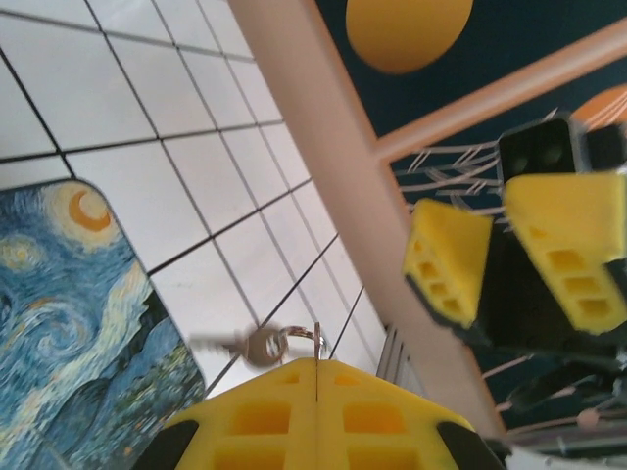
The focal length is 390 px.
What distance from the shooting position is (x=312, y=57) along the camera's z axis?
24.38 inches

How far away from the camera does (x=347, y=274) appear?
61.6 centimetres

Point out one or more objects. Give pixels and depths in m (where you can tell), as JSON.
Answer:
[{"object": "small grey metal key", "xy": [235, 345], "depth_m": 0.339}, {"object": "thin wire ring", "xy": [296, 333]}]

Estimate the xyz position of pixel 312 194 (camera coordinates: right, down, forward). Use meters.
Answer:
(0.001, -0.067, 0.604)

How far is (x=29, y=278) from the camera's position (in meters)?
0.146

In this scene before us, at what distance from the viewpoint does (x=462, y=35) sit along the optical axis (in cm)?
54.7

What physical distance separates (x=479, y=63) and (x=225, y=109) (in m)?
0.367

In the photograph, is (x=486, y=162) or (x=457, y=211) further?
(x=486, y=162)

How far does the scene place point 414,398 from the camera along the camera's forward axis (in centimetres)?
7.2

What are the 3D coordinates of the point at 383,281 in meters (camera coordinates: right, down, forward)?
(0.130, 0.080, 0.700)

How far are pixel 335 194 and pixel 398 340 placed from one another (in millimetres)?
288

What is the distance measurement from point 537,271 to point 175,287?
248 mm

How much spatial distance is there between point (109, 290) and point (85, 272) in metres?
0.013

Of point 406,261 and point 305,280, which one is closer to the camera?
point 406,261

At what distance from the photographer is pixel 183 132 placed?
38.1cm

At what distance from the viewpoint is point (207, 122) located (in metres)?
0.421

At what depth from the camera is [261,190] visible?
473mm

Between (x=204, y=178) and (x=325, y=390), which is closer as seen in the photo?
(x=325, y=390)
